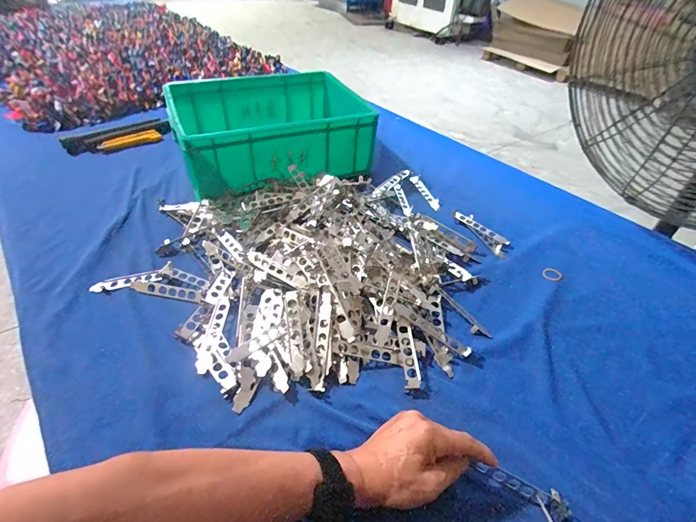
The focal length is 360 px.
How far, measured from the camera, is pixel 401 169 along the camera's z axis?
917 millimetres

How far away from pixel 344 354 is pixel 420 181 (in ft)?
1.70

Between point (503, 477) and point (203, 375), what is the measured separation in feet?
1.20

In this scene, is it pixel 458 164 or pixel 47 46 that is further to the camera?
pixel 47 46

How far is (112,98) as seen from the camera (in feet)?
3.57

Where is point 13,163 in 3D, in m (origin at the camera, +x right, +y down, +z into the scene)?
(-0.759, -0.220, 0.822)

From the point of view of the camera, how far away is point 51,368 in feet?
1.55

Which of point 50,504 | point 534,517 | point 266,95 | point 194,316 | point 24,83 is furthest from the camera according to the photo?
point 24,83

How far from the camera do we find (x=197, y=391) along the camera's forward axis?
0.45m

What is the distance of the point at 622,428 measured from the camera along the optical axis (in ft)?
1.43

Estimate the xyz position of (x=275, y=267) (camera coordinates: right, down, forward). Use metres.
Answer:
(-0.113, 0.009, 0.566)

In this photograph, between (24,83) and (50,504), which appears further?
(24,83)

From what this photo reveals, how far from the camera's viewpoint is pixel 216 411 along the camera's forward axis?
43.2cm

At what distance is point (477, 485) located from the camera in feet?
1.21

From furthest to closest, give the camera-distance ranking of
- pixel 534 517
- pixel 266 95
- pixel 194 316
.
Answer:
pixel 266 95
pixel 194 316
pixel 534 517

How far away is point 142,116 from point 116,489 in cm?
104.2

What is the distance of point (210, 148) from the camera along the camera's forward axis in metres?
0.68

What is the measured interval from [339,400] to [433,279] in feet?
0.83

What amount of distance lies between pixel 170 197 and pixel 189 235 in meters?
0.15

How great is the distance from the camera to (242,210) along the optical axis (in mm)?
670

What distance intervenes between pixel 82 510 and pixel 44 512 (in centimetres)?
1.7

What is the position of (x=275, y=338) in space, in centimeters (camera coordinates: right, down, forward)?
(-9.6, 10.3, 48.3)

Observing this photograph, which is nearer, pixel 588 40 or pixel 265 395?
pixel 265 395
